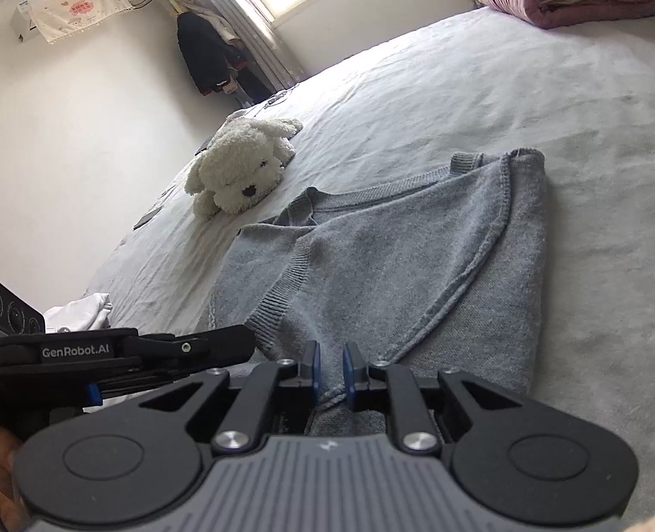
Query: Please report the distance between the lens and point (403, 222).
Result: 0.234 meters.
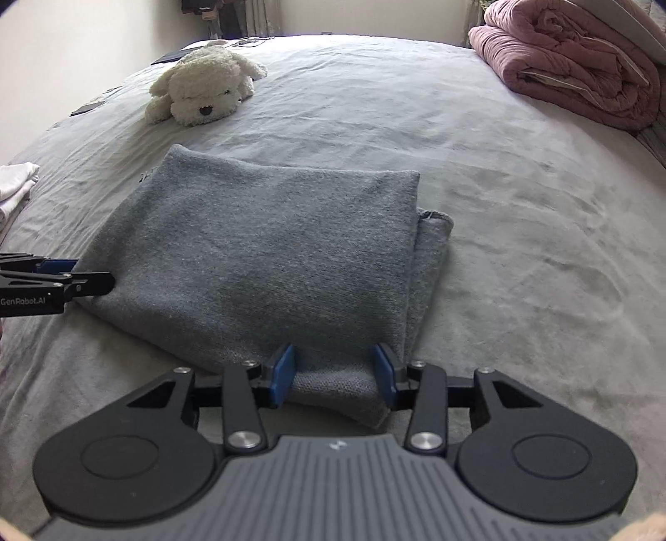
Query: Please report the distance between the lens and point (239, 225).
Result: 0.219 meters.
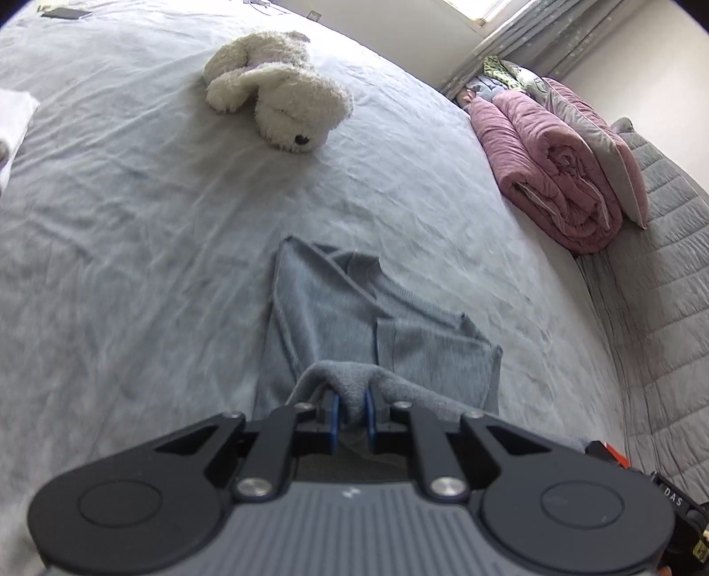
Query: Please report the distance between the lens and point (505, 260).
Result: 0.624 meters.
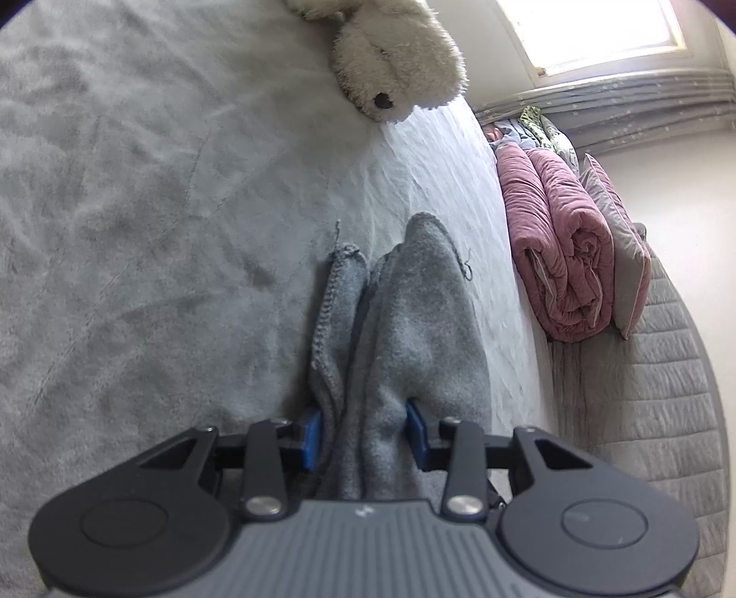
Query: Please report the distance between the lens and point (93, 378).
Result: 0.079 meters.
